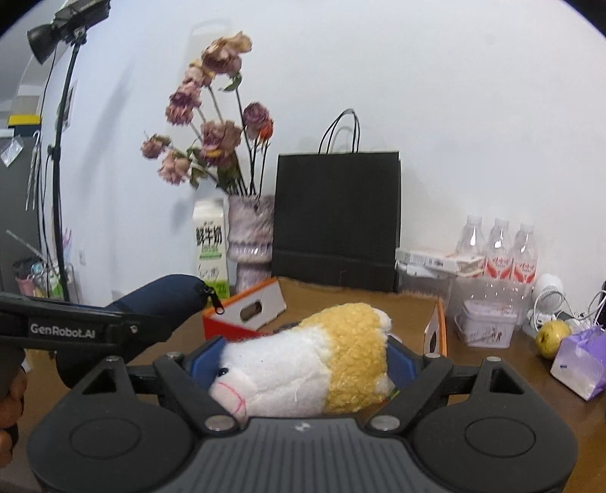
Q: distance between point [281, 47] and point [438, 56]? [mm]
404 millimeters
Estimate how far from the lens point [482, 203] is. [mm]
491 millimeters
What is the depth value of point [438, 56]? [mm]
437 millimeters
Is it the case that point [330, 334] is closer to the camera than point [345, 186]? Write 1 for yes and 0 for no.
1
